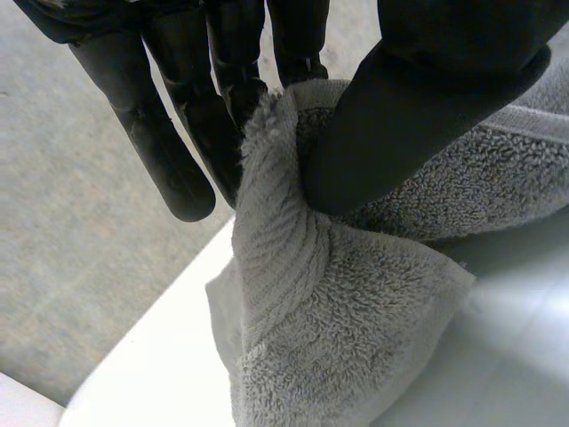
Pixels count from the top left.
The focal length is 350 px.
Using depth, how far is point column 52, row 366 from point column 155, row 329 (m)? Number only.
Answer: 0.217
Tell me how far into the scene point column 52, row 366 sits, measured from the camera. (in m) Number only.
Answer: 0.566
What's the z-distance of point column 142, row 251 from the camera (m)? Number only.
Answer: 0.597
